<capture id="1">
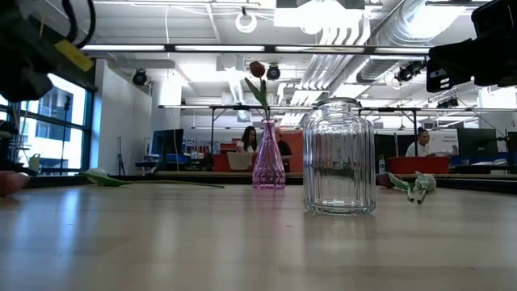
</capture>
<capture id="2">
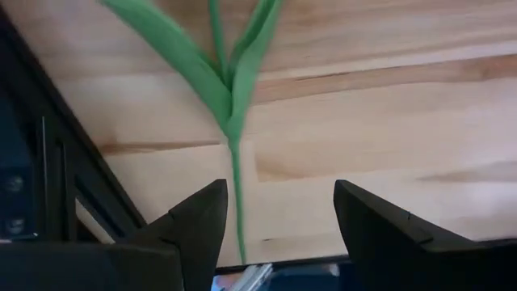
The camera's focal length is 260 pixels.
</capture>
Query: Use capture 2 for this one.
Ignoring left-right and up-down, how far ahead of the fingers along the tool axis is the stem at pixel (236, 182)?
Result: 10.7 centimetres.
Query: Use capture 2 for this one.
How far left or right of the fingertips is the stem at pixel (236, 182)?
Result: Left: 3.1 centimetres.
